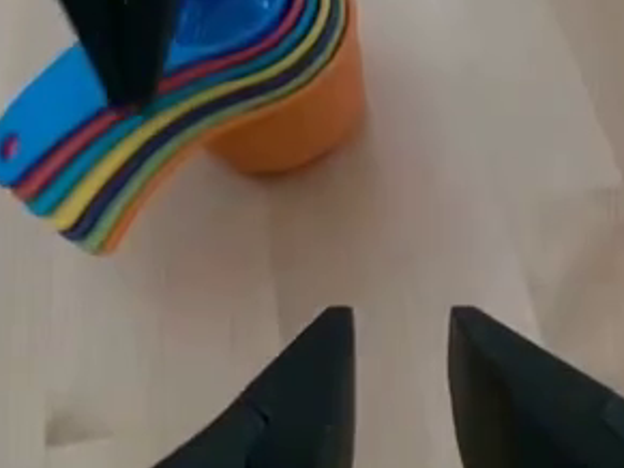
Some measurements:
Figure out the depth difference between pixel [31, 320] and the closer pixel [327, 71]
[a] 31 millimetres [b] 21 millimetres [c] 45 millimetres
Answer: c
Does the gap between the lens and pixel [599, 80] exceed 600 millimetres?
[a] Yes [b] No
Answer: b
Say the depth of pixel [389, 355].
[a] 251 millimetres [b] 527 millimetres
Answer: a
